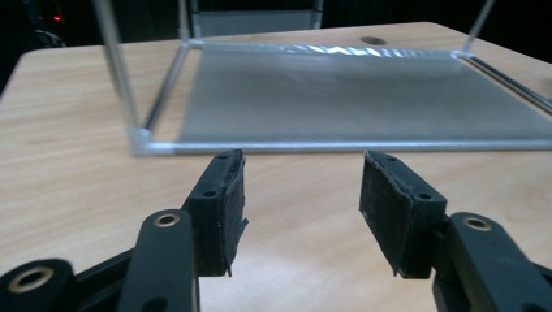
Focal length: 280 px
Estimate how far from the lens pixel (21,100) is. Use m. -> 0.295 meters.
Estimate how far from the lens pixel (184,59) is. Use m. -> 0.407 meters.
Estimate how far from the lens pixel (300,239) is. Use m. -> 0.192 meters.
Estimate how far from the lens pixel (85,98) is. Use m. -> 0.308 meters.
